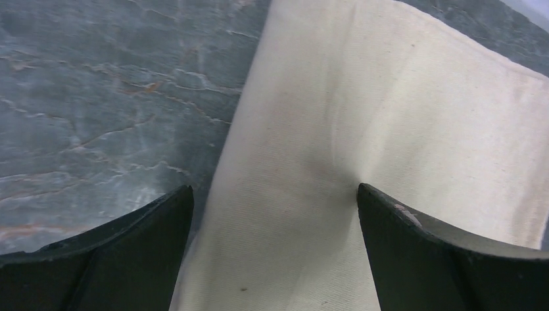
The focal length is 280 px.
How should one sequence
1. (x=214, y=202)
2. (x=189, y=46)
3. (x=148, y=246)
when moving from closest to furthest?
(x=148, y=246), (x=214, y=202), (x=189, y=46)

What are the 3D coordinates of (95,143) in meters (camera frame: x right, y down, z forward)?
(-0.101, -0.007, 0.161)

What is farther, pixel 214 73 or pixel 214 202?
pixel 214 73

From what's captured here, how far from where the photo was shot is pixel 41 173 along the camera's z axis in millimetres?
156

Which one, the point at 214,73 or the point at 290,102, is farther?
the point at 214,73

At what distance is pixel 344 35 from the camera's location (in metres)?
0.164

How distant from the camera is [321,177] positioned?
160mm

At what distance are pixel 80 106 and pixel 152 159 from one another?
0.161ft

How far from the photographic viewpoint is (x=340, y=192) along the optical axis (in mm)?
163

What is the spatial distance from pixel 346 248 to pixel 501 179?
4.40 inches

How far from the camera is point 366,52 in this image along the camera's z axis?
6.60 inches

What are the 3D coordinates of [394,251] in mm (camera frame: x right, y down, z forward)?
(44, 35, 102)

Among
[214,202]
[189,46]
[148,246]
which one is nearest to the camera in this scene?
[148,246]

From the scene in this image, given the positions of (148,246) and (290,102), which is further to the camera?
(290,102)

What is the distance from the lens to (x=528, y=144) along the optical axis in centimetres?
18.6

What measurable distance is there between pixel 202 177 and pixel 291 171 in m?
0.055

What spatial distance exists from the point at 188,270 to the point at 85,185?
0.248 ft

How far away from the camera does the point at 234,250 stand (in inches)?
5.90

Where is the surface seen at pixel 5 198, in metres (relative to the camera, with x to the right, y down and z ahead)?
(-0.144, 0.023, 0.152)

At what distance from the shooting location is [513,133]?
0.184 metres

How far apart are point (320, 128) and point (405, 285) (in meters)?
0.090

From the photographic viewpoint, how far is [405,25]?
0.583 feet
